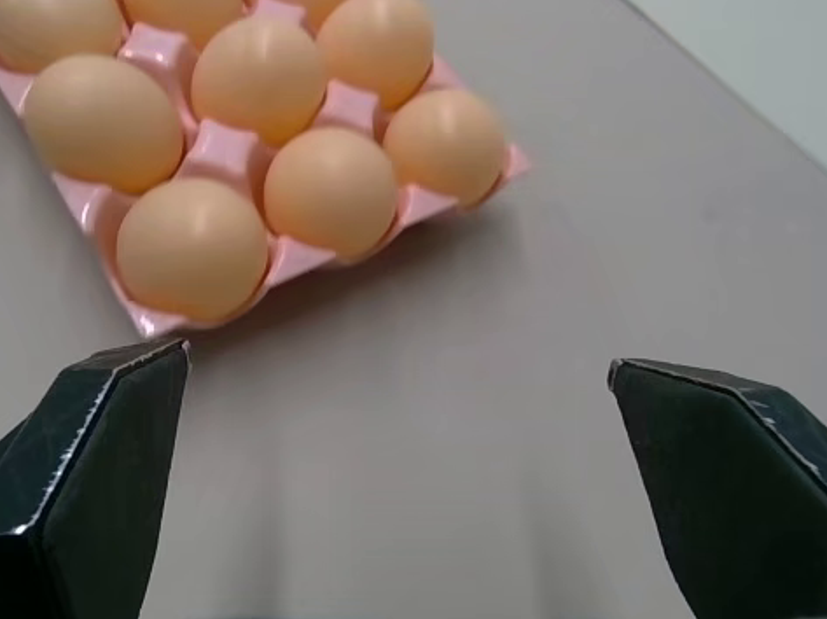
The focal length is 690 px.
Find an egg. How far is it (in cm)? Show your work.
Location: (102, 123)
Endpoints: (24, 100), (181, 141)
Size in the image = √((181 - 24)² + (141 - 100)²) = 162 px
Actual size ≈ 4.4 cm
Distance = focal length × actual size / size in the image = 690 × 4.4 / 162 = 18.7 cm
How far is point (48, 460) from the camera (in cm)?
6.2
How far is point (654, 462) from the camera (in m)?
0.092
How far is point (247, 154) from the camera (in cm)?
20.5
